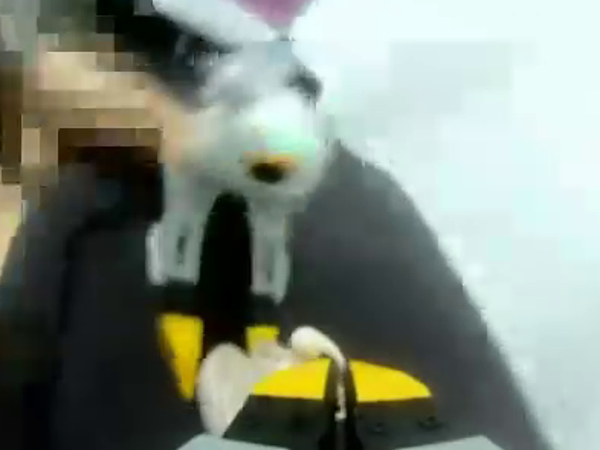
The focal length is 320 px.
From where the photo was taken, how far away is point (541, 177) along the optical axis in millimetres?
505

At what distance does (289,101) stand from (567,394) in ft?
1.986

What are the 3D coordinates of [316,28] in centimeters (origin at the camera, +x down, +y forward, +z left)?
(-115.8, 165.0, -6.7)

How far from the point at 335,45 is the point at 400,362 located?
1485 mm

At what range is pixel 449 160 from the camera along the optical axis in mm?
716

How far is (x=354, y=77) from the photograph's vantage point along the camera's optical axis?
115.4cm

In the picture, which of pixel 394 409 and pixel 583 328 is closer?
pixel 394 409

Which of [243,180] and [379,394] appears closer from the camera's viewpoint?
[379,394]

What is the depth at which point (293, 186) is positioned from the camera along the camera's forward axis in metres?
0.193

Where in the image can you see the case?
(229, 391)

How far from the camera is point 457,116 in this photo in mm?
721

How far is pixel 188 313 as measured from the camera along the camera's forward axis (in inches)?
6.81

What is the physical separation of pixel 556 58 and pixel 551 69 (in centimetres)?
3.4

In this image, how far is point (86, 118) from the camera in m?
0.215

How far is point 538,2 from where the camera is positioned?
530 millimetres

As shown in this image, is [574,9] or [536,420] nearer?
[536,420]

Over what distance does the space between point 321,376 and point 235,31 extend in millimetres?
677

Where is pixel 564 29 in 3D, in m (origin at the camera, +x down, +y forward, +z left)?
(-0.473, 0.468, -0.615)
